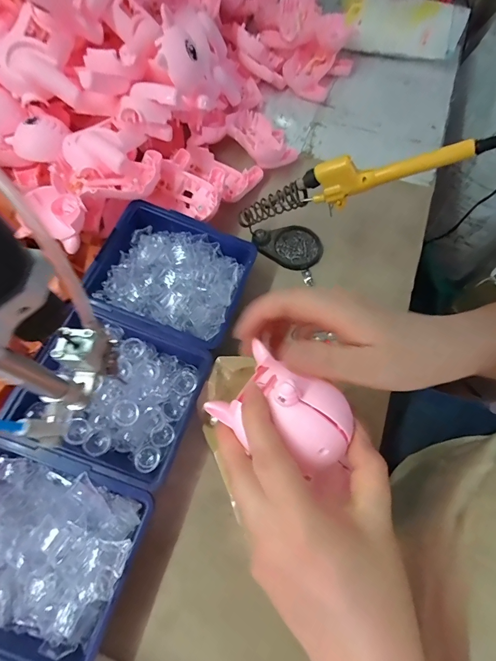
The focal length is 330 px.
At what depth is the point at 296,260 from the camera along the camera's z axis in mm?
451

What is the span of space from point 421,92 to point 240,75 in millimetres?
305

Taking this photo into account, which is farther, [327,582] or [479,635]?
[479,635]

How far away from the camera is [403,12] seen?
0.531 metres

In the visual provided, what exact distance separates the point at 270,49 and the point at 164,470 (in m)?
0.685

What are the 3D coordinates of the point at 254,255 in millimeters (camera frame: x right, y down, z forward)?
(8, -90, 392)

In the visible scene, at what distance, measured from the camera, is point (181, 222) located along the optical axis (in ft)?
1.324

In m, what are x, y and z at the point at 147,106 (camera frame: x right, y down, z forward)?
(-0.117, -0.261, 0.384)

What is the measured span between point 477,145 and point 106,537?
1.592 feet

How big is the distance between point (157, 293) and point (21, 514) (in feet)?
0.794

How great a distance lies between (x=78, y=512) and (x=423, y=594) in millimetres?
316

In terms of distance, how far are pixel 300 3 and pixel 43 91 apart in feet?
1.581

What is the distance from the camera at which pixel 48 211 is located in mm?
375

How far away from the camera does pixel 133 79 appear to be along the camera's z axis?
38.7cm

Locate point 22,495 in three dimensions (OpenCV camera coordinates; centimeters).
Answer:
(-20.3, 14.8, 29.8)

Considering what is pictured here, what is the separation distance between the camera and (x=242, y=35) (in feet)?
1.628

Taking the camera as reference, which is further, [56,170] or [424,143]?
[424,143]

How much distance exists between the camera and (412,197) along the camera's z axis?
489mm

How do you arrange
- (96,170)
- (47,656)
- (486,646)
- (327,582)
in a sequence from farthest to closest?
(96,170) → (47,656) → (486,646) → (327,582)

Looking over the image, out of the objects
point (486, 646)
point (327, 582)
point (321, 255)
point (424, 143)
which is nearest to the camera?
point (327, 582)

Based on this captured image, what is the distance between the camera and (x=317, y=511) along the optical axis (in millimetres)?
158

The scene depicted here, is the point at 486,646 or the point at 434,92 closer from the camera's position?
the point at 486,646

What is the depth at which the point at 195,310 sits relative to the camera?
1.278 feet
